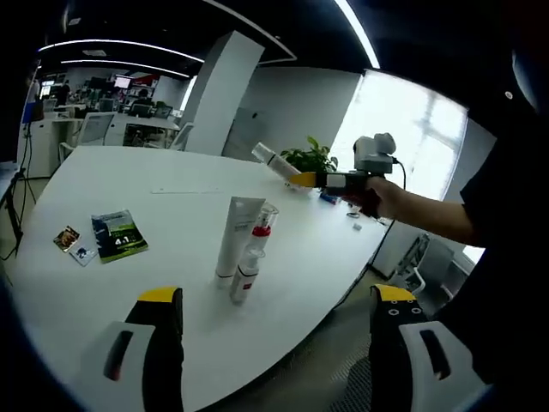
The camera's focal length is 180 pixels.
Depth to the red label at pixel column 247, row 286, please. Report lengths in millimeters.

About 278 millimeters.

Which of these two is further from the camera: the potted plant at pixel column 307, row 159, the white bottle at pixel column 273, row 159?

The potted plant.

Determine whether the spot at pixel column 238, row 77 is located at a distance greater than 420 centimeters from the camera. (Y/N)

N.

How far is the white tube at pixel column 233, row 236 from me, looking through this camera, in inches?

Maybe 10.5 inches.

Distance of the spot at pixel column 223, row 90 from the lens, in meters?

About 2.436 meters from the camera.

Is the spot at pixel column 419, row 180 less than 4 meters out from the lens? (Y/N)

Y.

